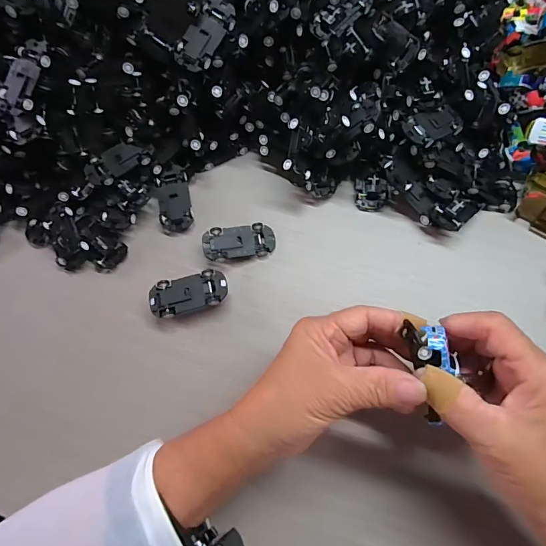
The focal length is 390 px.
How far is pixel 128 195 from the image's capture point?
0.357m

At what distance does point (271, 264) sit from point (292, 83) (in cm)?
17.2

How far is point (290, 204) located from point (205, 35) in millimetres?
161

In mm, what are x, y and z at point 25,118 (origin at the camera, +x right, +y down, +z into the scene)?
(-209, -131, 331)

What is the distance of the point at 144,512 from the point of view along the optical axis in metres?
0.236

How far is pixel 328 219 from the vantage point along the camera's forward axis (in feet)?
1.209

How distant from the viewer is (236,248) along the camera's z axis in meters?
0.351

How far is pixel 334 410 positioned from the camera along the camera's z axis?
0.229 meters

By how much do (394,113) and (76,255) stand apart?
0.319 m

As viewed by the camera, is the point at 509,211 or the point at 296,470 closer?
the point at 296,470

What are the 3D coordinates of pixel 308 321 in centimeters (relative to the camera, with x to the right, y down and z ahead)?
(2.5, 3.3, 26.5)

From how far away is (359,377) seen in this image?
0.772 ft

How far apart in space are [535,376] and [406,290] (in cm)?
13.6

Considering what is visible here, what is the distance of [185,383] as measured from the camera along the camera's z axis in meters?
0.333

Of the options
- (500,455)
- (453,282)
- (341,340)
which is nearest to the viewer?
(500,455)

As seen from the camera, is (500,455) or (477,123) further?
(477,123)

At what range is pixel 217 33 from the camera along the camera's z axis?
1.050 ft

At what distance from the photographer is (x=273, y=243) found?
1.180 feet

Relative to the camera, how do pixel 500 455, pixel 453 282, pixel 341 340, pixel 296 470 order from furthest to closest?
pixel 453 282
pixel 296 470
pixel 341 340
pixel 500 455

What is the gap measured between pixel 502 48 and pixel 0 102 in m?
0.463

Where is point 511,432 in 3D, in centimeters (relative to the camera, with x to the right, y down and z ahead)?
(12.6, 8.4, 20.5)

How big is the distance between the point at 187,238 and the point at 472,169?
10.63 inches

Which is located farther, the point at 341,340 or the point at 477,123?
the point at 477,123
